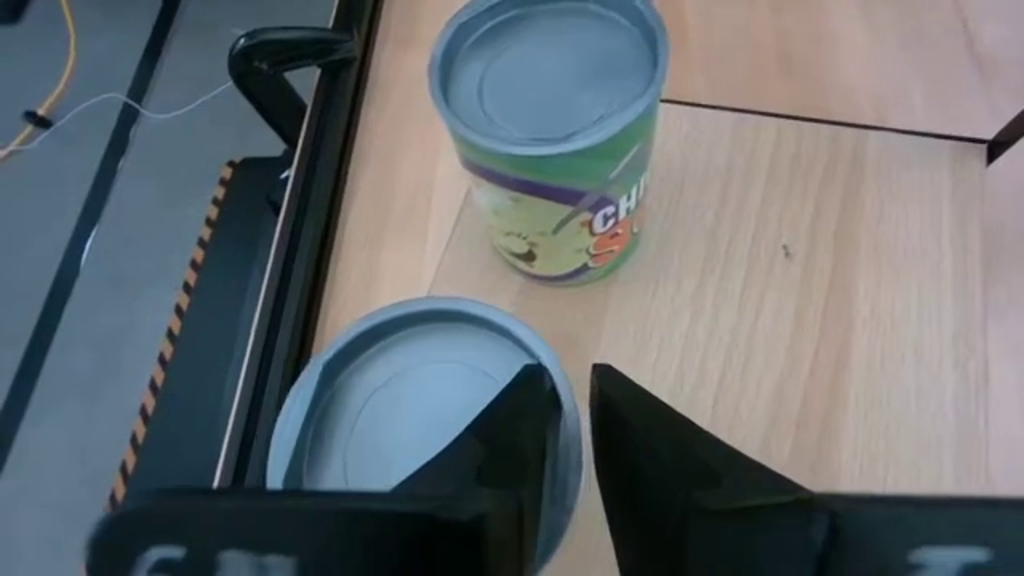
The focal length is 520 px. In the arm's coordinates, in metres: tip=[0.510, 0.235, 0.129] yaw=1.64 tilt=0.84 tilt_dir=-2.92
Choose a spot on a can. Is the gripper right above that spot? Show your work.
Can: pixel (420, 420)
Where the gripper would land: (586, 451)
Error right in the picture: about -0.031 m
Error up in the picture: about -0.007 m (measured in the arm's xy plane; from this camera angle, the point appears above the landing spot)
Picture right, in the arm's axes = (cos(yaw), sin(yaw)) = (cos(1.64), sin(1.64)) = (-0.069, 0.998)
Picture up, in the arm's axes = (-sin(yaw), cos(yaw)) = (-0.998, -0.069)
Move = error right * picture right + error up * picture up = -0.031 * (-0.069, 0.998) + (-0.007) * (-0.998, -0.069) = (0.009, -0.030) m
Target = tip + move = (0.510, 0.235) + (0.009, -0.030) = (0.519, 0.205) m
Distance to move = sqrt(0.009^2 + (-0.030)^2) = 0.031 m
Lined up (within 0.02 m)? 0.031 >= 0.02, so no
